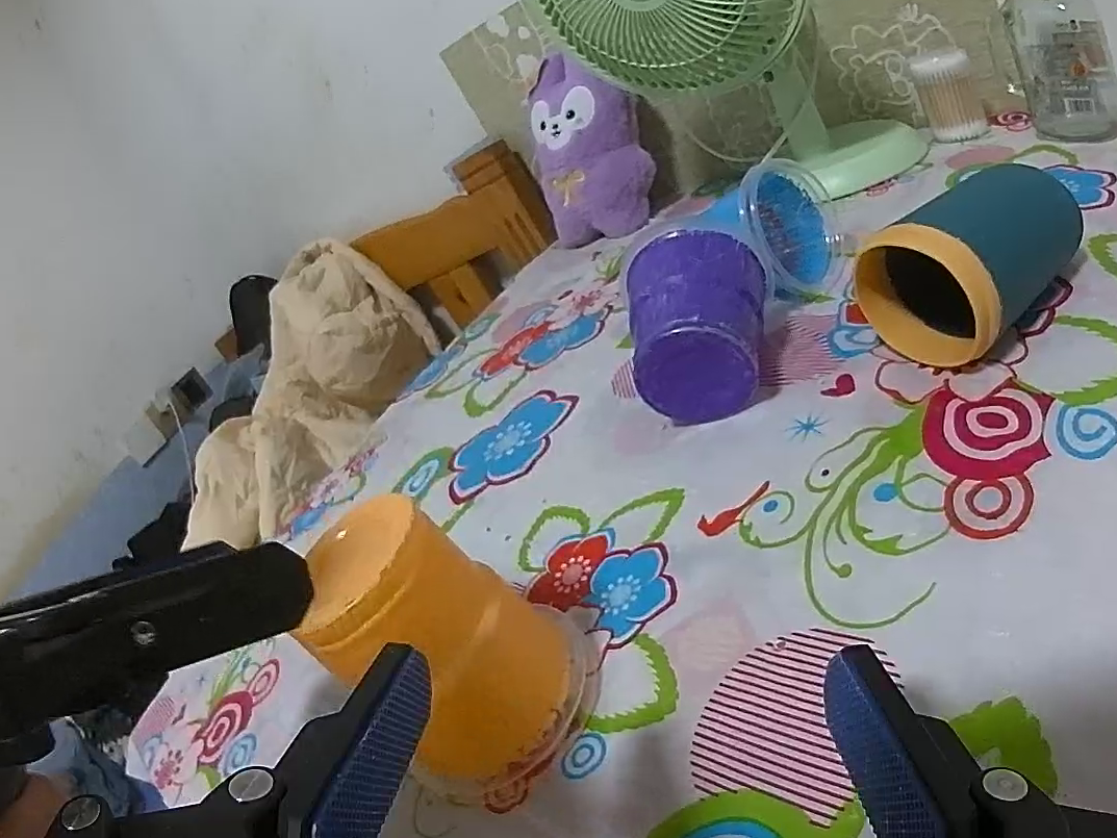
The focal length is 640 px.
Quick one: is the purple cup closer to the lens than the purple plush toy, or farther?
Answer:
Closer
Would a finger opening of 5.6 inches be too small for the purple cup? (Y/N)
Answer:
N
